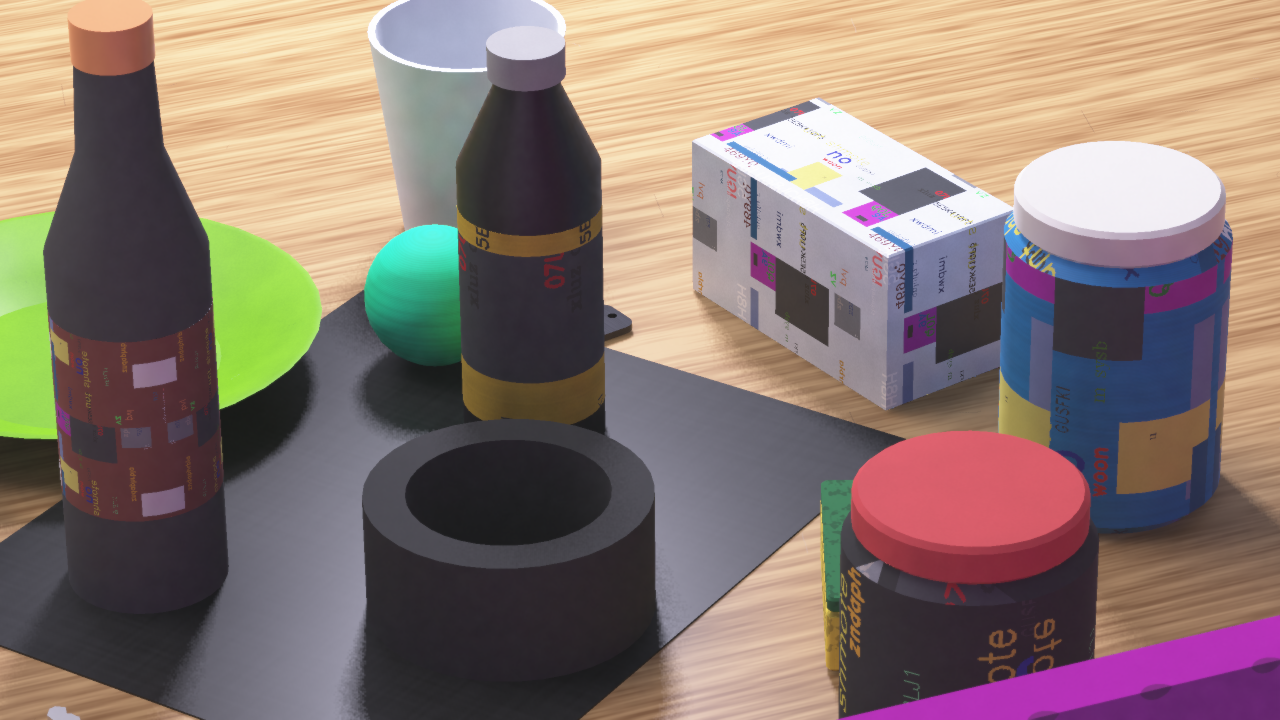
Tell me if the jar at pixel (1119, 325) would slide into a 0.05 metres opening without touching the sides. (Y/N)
N
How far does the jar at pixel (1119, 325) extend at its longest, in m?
0.15 metres
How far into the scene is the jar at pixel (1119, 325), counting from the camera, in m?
1.80 metres
